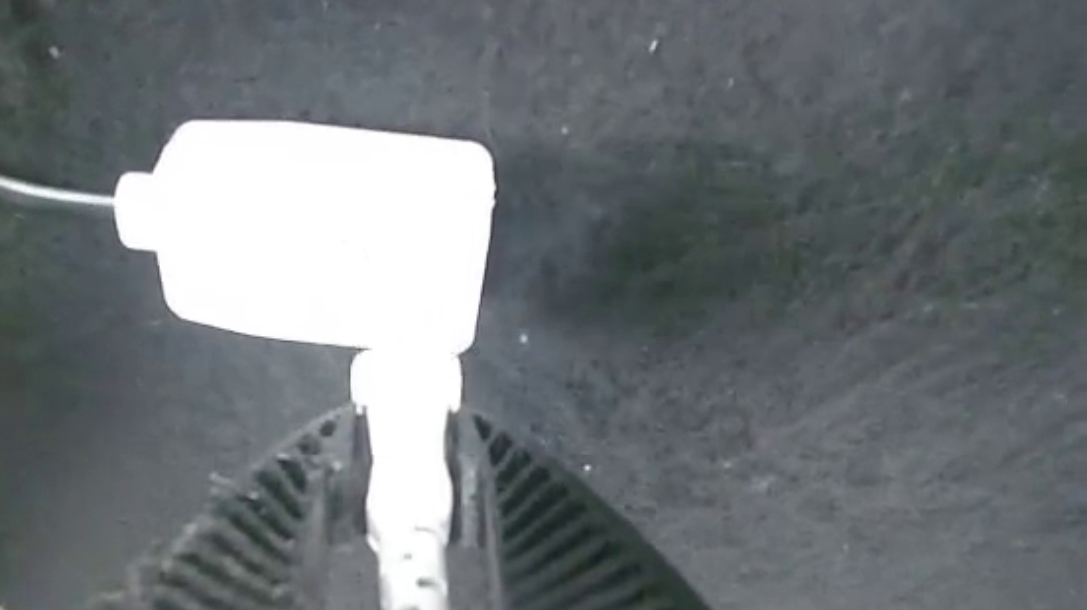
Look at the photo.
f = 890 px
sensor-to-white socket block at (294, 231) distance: 13.1 cm
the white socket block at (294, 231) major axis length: 5.7 cm
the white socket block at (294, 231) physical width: 3.3 cm
